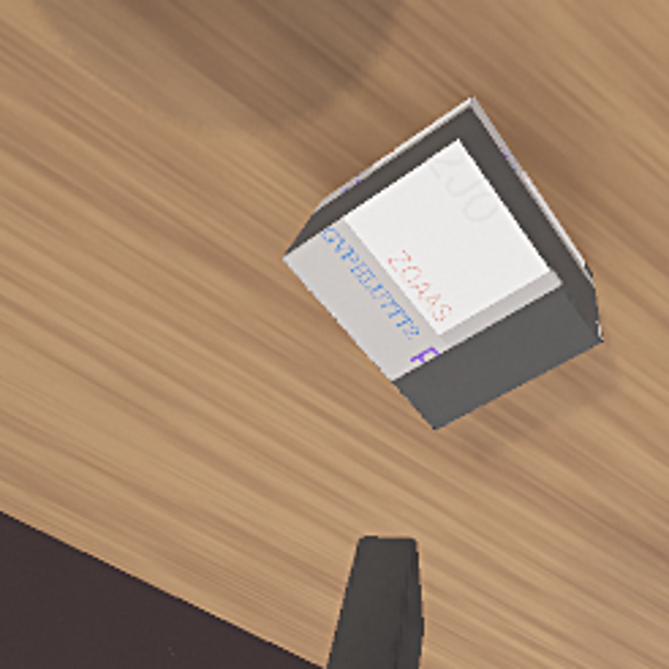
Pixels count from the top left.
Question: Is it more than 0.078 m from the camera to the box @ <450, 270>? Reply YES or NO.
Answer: YES

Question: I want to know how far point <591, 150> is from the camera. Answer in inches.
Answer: approx. 7.7 in

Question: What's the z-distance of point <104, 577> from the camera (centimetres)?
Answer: approx. 67.0 cm

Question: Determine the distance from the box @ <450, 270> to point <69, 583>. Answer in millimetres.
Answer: approx. 567 mm

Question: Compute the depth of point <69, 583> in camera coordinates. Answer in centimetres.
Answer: approx. 65.4 cm

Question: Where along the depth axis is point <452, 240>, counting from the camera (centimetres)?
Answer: approx. 17.5 cm

